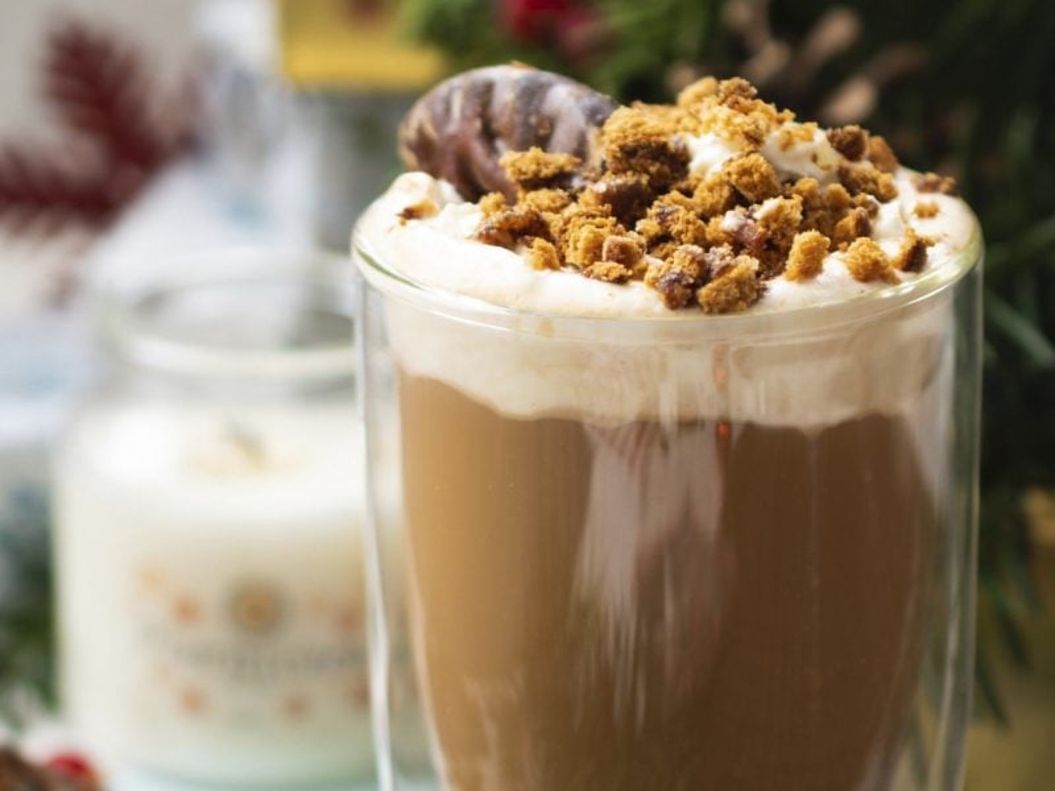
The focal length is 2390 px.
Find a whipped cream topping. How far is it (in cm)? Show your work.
Location: (660, 336)
Opposite edges: (385, 310), (950, 321)
Size in the image = √((950 − 385)² + (321 − 310)²) = 565 px
True size ≈ 7.5 cm
Depth = focal length × true size ÷ size in the image = 2390 × 7.5 ÷ 565 = 31.7 cm
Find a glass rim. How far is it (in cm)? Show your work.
Location: (663, 323)
Opposite edges: (363, 276), (964, 276)
Size in the image = 964 − 363 = 601 px
True size ≈ 7.9 cm
Depth = focal length × true size ÷ size in the image = 2390 × 7.9 ÷ 601 = 31.4 cm
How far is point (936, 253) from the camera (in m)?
0.326
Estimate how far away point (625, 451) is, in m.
0.316
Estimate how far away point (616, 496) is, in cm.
31.8
